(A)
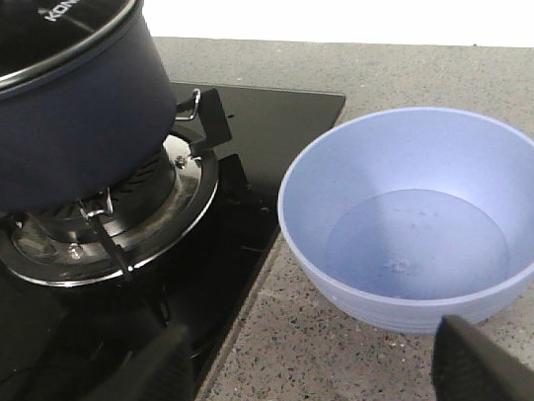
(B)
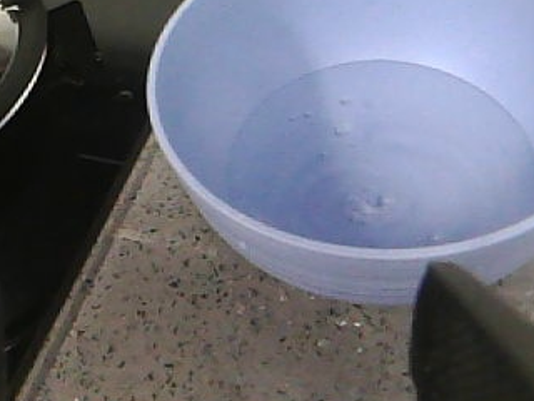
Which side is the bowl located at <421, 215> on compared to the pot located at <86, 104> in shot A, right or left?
right

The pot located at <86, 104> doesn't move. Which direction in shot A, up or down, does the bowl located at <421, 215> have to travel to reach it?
up

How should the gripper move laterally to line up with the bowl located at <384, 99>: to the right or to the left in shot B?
right

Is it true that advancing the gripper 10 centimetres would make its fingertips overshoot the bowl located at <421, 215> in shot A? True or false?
false

